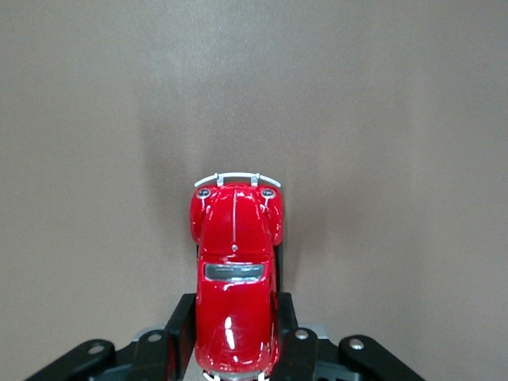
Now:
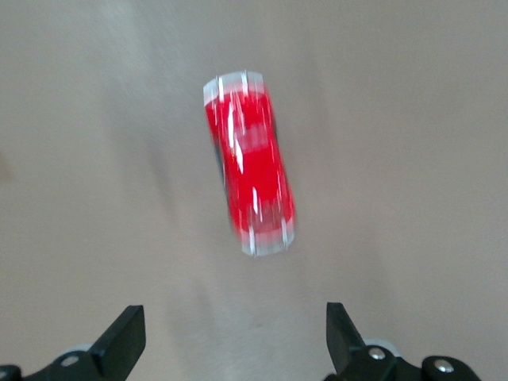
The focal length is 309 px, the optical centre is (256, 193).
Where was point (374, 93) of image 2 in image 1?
[476, 272]
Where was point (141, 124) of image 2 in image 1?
[160, 242]
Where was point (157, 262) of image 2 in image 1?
out of view
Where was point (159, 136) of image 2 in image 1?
[178, 262]
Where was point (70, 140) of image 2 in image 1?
[68, 240]
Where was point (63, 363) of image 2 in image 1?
on the gripper
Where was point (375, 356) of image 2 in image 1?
on the gripper
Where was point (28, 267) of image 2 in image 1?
out of view
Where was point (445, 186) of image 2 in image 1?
out of view
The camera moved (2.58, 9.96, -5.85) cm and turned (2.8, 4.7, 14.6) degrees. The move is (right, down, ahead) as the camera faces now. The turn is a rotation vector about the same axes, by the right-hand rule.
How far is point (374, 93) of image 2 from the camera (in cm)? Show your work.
In image 1: (476, 272)
Lens distortion: small
Corrected for the turn = (476, 272) rotated by (-2.8, -4.7, -14.6) degrees = (456, 231)
Parallax in y = 231 - 93 = 138 px
Pixels from centre = 231 - 193 = 38 px
Depth = (focal length * move down - pixels from centre * move ahead) / parallax = (309 * 9.96 - 38 * (-5.85)) / 138 = (3077.64 - (-222.3)) / 138 = 3299.94 / 138 = 23.9 cm
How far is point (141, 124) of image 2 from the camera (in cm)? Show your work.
In image 1: (160, 242)
Lens distortion: small
Corrected for the turn = (160, 242) rotated by (-2.8, -4.7, -14.6) degrees = (149, 286)
Parallax in y = 286 - 124 = 162 px
Pixels from centre = 286 - 193 = 93 px
Depth = (focal length * move down - pixels from centre * move ahead) / parallax = (309 * 9.96 - 93 * (-5.85)) / 162 = (3077.64 - (-544.05)) / 162 = 3621.69 / 162 = 22.4 cm
